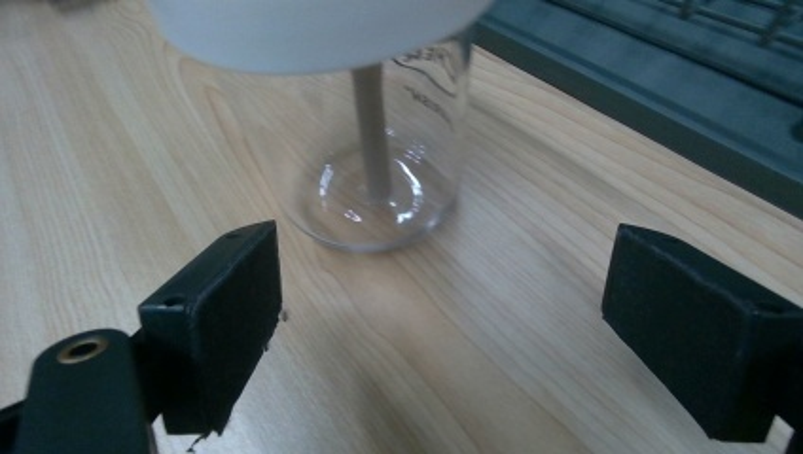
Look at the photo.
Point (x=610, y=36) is 0.02 metres above the work surface.
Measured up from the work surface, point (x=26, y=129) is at 0.00 metres.
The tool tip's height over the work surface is 0.04 metres.
